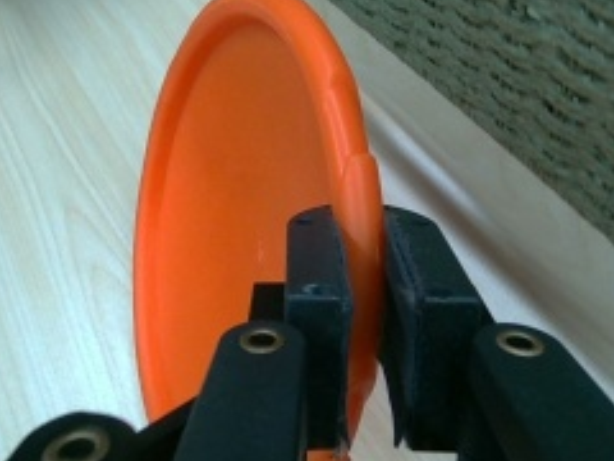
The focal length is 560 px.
Q: Estimate the extra distance from the camera to the point at 108,124 compared with the point at 408,26.
A: About 0.043 metres further away.
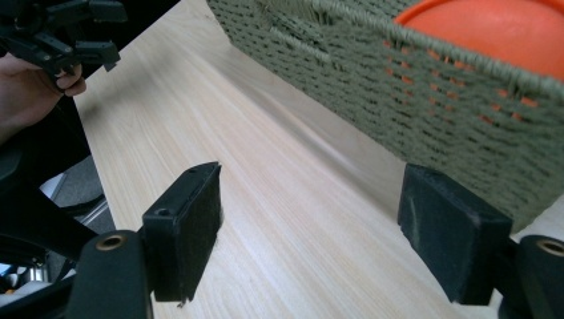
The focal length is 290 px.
Q: Estimate the extra distance from the camera to the point at 305,231 compared with the point at 511,305.
A: About 0.171 metres further away.
